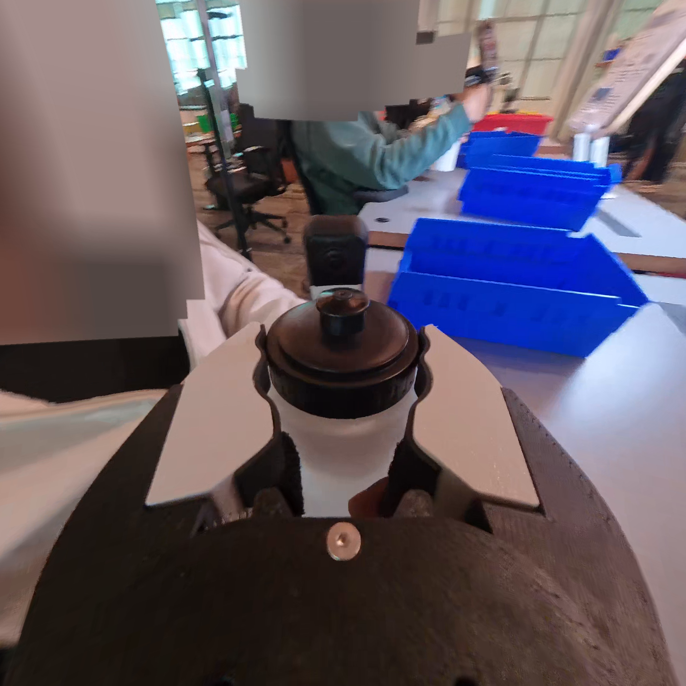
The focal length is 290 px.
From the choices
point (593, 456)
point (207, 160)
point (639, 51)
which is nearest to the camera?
point (593, 456)

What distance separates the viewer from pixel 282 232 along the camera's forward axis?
2.486 m

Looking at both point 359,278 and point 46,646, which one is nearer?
point 46,646

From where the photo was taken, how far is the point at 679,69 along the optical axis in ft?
8.836

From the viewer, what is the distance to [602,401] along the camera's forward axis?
0.341m

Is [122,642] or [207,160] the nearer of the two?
[122,642]

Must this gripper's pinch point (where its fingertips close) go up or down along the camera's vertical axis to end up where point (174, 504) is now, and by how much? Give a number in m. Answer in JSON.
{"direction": "down", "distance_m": 0.041}

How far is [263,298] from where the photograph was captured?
0.375 meters

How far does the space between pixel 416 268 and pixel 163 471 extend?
566 mm

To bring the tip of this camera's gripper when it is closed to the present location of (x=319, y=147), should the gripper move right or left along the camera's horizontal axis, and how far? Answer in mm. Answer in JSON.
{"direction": "left", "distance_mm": 67}

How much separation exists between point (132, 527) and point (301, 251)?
8.041 ft

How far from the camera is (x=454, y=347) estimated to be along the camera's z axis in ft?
0.356

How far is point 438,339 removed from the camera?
113 mm

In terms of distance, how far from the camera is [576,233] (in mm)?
632

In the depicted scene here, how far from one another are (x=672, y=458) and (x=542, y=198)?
0.561m

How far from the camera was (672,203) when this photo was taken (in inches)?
112.06

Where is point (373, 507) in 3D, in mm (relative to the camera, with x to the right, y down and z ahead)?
(22, 119, 208)

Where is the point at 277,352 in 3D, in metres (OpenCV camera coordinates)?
(-0.026, 0.004, 0.115)

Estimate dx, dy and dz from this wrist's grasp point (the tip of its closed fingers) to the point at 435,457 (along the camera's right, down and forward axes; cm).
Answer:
(2.4, 3.6, -7.6)

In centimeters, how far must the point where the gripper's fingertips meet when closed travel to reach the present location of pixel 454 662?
11.9

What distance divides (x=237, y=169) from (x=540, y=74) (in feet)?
18.731

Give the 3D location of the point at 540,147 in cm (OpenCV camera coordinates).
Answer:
(93.4, -92.4, 136.0)

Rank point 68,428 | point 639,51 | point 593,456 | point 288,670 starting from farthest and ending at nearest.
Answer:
point 639,51 → point 593,456 → point 68,428 → point 288,670

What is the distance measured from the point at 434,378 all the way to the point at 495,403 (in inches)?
0.73

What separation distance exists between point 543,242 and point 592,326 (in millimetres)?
203

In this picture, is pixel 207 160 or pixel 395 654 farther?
pixel 207 160

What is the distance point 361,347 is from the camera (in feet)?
0.365
